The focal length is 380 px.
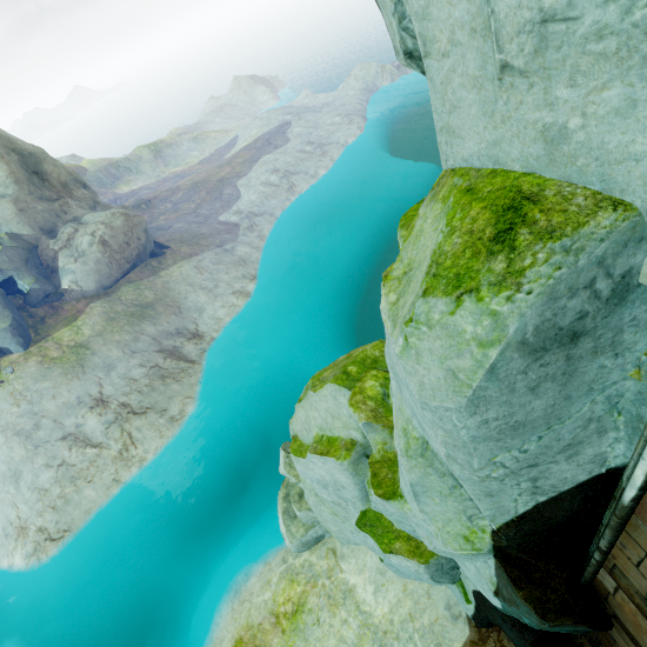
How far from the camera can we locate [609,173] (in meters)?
2.26

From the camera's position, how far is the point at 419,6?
2561mm

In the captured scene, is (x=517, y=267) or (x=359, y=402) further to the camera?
(x=359, y=402)

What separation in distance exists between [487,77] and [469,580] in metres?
11.1

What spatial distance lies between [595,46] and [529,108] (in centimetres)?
43

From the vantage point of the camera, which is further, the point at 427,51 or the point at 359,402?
the point at 359,402

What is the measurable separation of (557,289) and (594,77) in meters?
1.11

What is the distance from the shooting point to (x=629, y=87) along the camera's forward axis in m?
1.91

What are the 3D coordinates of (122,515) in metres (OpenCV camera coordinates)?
(-11.63, 11.18, 21.18)

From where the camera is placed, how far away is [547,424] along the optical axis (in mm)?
3247

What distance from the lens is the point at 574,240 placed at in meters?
2.30

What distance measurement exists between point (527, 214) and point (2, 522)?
2949 centimetres

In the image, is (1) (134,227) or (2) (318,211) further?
(2) (318,211)

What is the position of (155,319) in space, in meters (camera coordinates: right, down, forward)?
(-12.60, -0.24, 28.12)

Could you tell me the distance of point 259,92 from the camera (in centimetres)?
8150

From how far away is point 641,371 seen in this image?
3054mm

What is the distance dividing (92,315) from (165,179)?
37225 millimetres

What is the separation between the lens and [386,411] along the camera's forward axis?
678 cm

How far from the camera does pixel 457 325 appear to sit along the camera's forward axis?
8.59ft

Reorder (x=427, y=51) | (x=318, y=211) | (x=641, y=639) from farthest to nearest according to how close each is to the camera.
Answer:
(x=318, y=211), (x=641, y=639), (x=427, y=51)

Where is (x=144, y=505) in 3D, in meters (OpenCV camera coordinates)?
(-10.57, 10.74, 21.57)

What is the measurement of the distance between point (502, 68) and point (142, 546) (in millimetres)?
25504

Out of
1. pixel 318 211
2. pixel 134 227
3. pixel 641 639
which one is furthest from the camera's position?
pixel 318 211
